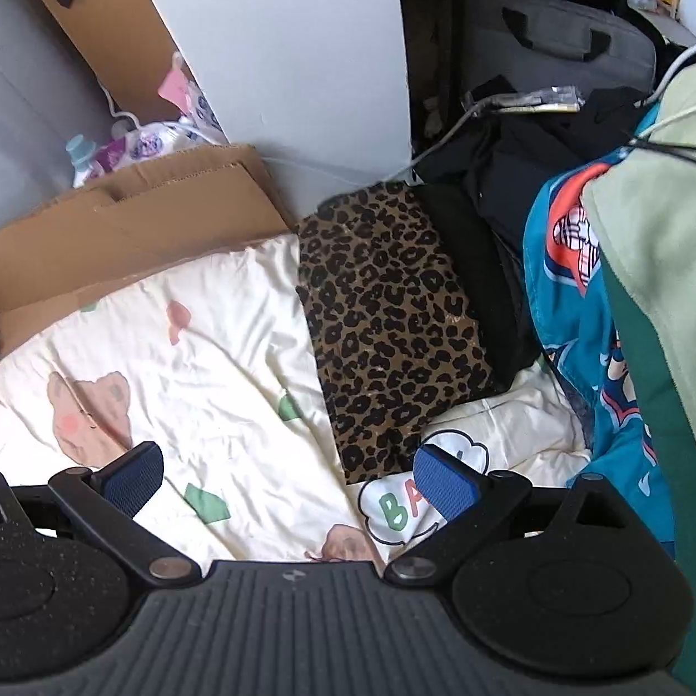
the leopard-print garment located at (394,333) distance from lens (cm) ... 48.8
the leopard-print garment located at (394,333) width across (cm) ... 20.1
